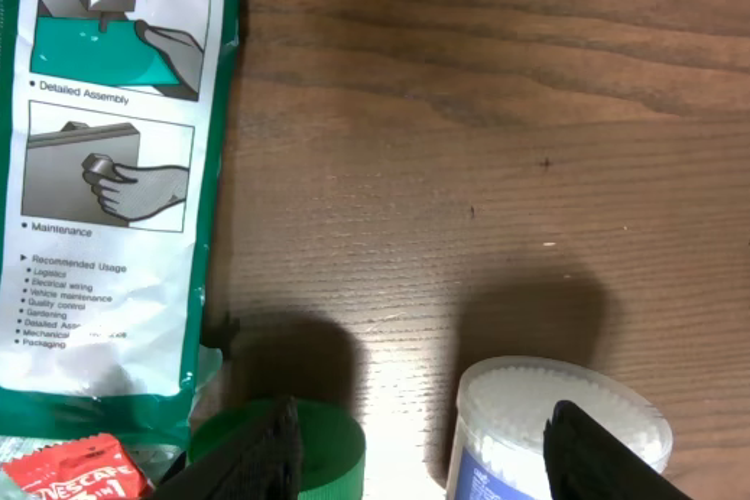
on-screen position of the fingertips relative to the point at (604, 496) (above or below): above
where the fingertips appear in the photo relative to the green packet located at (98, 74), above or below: below
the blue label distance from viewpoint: 6 inches
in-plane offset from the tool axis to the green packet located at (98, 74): 4 inches to the left, 2 inches up
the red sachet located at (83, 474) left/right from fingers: 5 inches to the left
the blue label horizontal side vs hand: right
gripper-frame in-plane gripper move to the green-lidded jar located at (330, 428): 2 inches to the left, 3 inches down
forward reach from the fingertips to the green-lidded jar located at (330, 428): 3 inches
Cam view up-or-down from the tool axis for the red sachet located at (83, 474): down
